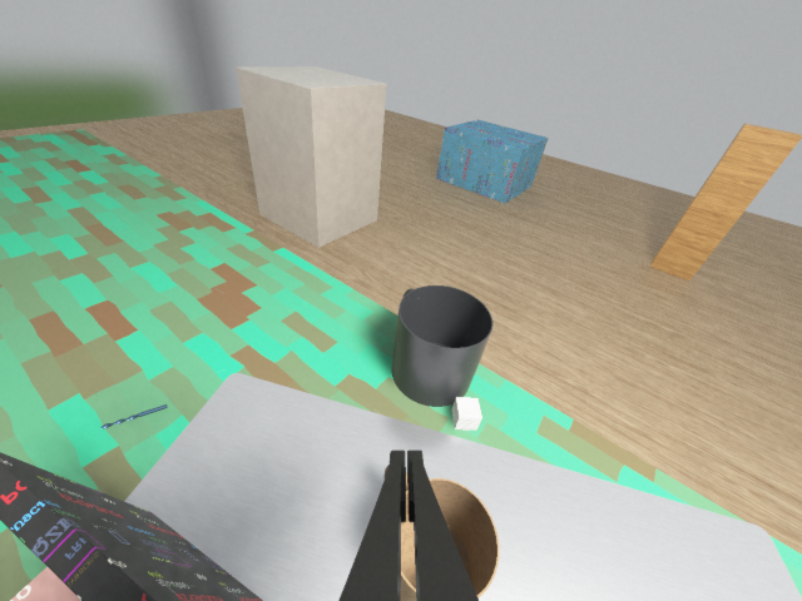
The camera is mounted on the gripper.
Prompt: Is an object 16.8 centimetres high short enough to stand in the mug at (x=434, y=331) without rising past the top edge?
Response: no

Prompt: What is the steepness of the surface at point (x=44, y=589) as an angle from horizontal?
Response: about 0°

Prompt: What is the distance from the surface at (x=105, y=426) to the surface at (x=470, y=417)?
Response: about 35.3 centimetres

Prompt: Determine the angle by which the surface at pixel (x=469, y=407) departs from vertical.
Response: about 90°

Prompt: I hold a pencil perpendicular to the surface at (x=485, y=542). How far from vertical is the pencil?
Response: about 89°

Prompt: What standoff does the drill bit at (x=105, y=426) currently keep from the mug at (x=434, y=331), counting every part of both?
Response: about 23.6 centimetres

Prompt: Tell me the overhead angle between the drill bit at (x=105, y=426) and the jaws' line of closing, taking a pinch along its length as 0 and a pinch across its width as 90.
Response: about 30°

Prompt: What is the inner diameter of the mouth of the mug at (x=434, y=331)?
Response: about 9.7 centimetres

